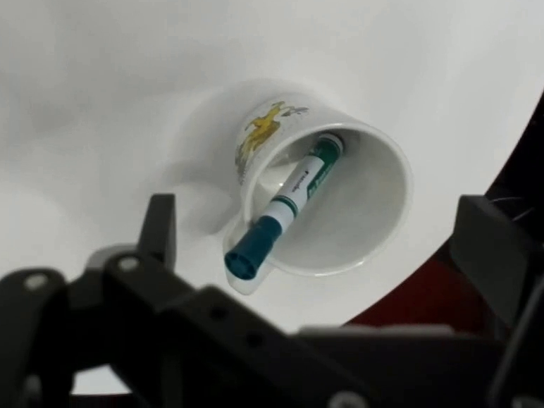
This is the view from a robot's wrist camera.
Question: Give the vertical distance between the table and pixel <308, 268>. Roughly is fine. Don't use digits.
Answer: eighty-seven millimetres

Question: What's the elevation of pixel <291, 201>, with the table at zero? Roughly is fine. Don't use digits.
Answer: seventy-nine millimetres

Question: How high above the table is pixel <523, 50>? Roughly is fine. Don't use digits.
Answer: zero millimetres

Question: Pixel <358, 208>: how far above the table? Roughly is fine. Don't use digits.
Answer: fifty-nine millimetres

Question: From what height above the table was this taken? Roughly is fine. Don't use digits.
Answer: three hundred twenty-seven millimetres

